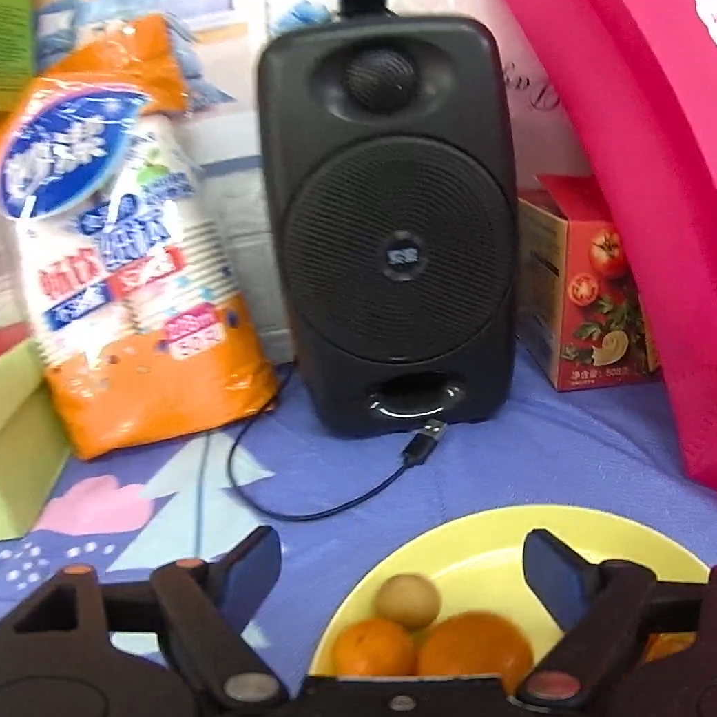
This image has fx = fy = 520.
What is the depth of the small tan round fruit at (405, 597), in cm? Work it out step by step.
Physical span ≈ 2.7 cm
Edge pixels: (380, 587), (439, 612)
Apparent span = √((439 - 380)² + (612 - 587)²) = 64 px
Distance from the camera = focal length × physical span / apparent span = 520 × 2.7 / 64 = 21.9 cm
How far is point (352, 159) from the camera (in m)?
0.218
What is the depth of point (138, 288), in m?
0.267
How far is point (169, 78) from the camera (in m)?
0.254
